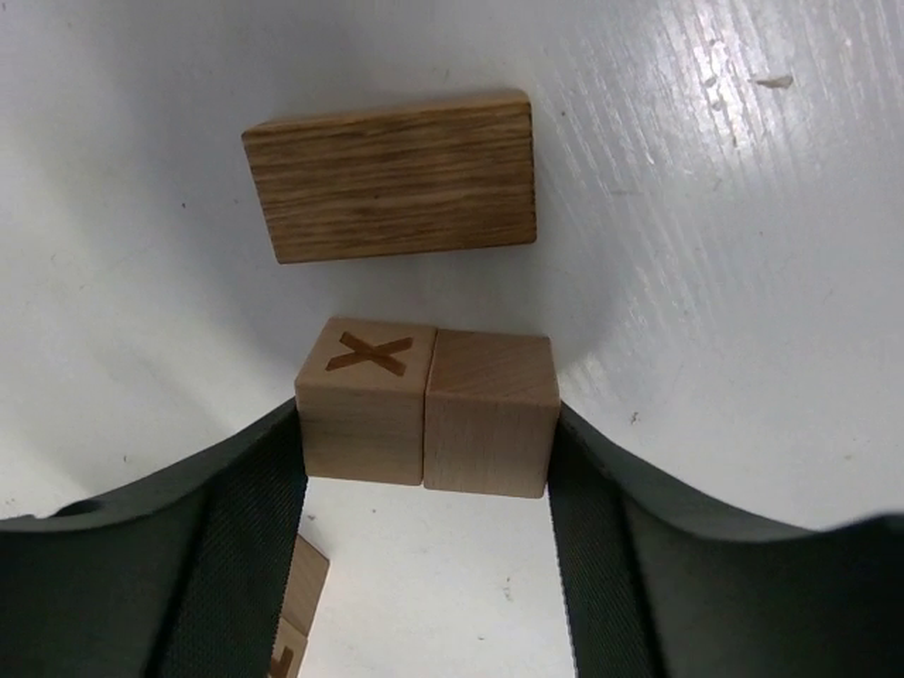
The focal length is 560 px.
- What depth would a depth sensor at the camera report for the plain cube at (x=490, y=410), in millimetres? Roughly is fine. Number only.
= 125
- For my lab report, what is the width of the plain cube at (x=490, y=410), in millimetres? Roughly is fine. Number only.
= 30
